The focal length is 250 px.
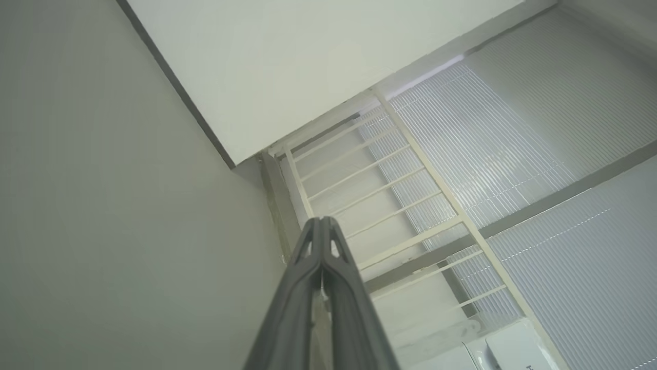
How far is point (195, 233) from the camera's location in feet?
2.948

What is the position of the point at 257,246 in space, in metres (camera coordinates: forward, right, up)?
(1.231, -0.348, -0.322)

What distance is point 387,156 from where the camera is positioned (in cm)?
149.5

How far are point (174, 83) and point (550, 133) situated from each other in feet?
6.587

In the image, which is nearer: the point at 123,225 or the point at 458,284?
the point at 123,225

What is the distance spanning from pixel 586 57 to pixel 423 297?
5.359 feet

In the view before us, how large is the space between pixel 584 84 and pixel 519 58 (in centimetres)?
37.0

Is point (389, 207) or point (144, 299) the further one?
point (389, 207)

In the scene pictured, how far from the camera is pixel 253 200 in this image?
4.741 feet

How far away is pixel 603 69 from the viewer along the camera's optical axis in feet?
4.252

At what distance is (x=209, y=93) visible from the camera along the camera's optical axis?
1.272 m

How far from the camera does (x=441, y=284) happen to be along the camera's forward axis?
121.2 centimetres

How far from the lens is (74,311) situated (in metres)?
0.487

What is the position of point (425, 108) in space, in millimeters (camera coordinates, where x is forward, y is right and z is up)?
(1591, 612, 462)

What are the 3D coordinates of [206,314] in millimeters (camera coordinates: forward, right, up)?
(764, -379, -411)

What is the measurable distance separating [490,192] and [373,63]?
2.938 feet

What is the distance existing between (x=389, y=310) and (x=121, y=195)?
1.205 m

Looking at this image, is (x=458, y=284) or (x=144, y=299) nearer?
(x=144, y=299)

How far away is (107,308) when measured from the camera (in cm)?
54.0

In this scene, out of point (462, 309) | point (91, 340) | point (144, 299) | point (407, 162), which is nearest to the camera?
point (91, 340)

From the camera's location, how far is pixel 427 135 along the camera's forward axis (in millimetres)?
1527

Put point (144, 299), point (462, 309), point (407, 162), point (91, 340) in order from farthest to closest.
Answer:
1. point (407, 162)
2. point (462, 309)
3. point (144, 299)
4. point (91, 340)

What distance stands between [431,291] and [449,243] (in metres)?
0.251
